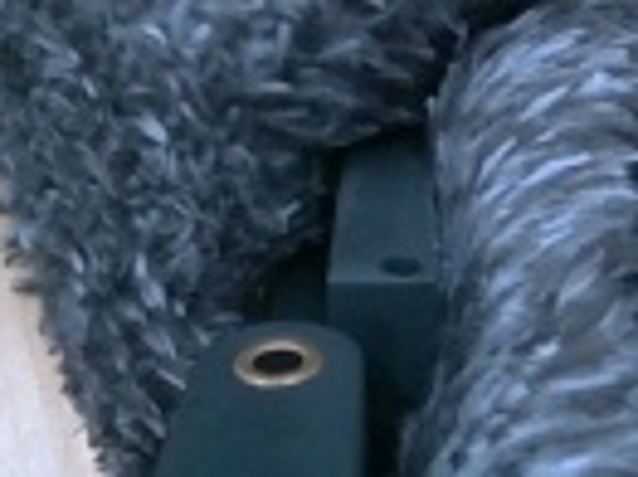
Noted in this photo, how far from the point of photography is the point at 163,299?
91 millimetres

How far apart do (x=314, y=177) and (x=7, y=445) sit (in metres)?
0.156

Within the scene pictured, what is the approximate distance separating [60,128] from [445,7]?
0.034 m

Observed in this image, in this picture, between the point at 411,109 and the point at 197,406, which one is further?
the point at 411,109

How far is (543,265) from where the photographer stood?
0.263 ft

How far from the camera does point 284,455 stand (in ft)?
0.209

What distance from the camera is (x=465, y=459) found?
74 millimetres

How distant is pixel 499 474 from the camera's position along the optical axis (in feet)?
0.238

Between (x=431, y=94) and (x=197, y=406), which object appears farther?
(x=431, y=94)

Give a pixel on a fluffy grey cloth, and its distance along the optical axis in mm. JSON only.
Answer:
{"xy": [533, 90], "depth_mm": 88}

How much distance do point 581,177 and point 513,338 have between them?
0.015 m

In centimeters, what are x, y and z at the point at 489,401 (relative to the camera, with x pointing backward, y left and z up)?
(-7.6, -1.2, -1.1)

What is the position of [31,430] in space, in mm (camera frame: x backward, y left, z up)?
(-228, 57, -38)

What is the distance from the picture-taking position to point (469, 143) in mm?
89

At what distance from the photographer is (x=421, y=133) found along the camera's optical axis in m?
0.094

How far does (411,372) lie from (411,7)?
0.100 feet

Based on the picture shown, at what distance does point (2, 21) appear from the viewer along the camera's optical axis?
8.7cm
